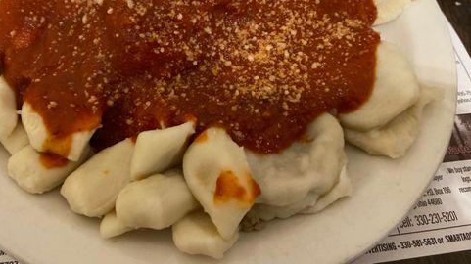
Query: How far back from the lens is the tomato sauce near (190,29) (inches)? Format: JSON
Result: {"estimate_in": 13.6}
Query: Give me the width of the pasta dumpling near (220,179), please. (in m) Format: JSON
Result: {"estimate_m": 0.027}
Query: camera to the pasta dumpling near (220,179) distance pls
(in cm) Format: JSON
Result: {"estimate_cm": 29.5}
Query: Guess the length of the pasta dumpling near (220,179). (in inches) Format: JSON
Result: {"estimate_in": 1.8}
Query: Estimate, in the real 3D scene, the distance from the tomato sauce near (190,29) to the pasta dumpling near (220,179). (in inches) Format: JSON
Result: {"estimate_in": 3.3}
